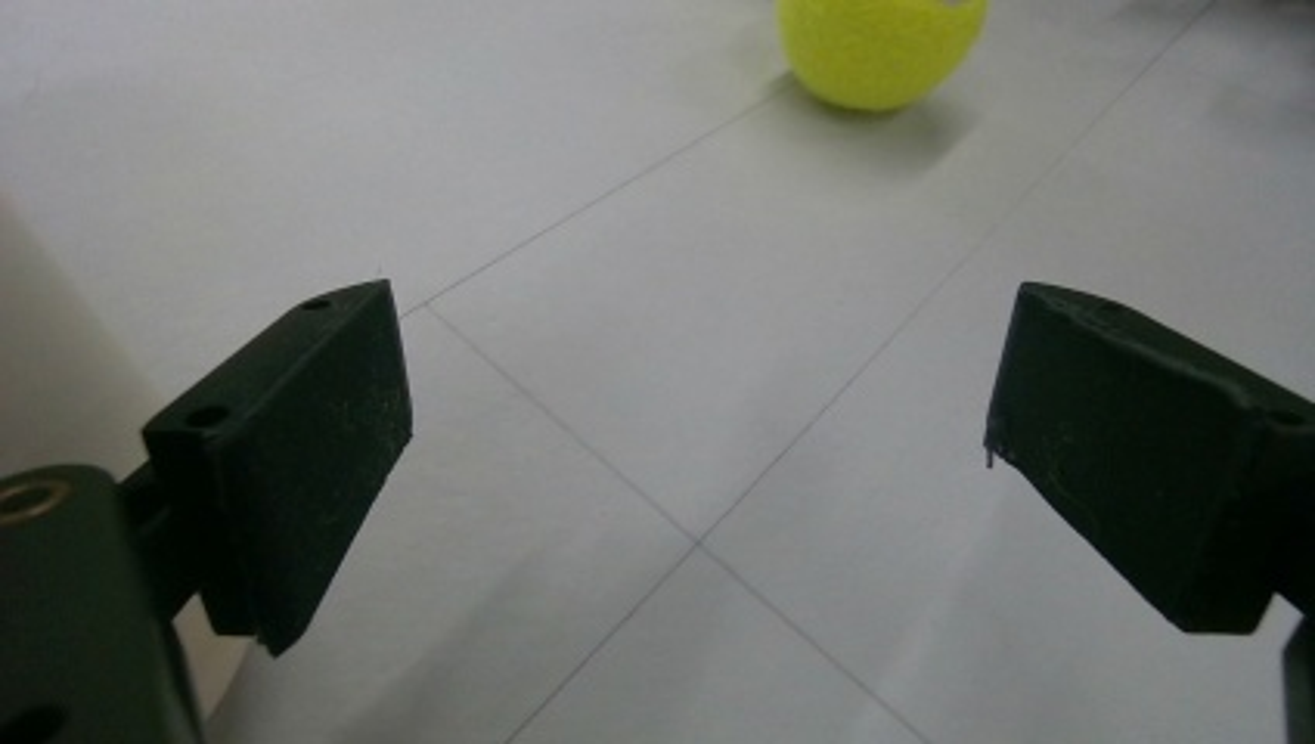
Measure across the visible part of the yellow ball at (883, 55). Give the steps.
Real size ≈ 5.5 cm
Edge pixels: (786, 55), (962, 55)
Apparent size = 962 - 786 = 176 px
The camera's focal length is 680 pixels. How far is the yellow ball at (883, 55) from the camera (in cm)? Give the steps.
Distance from the camera = focal length * real size / apparent size = 680 * 5.5 / 176 = 21.2 cm
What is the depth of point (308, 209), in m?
0.188
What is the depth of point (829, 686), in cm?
11.9
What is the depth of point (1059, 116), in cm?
25.4
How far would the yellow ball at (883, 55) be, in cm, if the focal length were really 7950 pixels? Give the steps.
Distance from the camera = focal length * real size / apparent size = 7950 * 5.5 / 176 = 248.4 cm
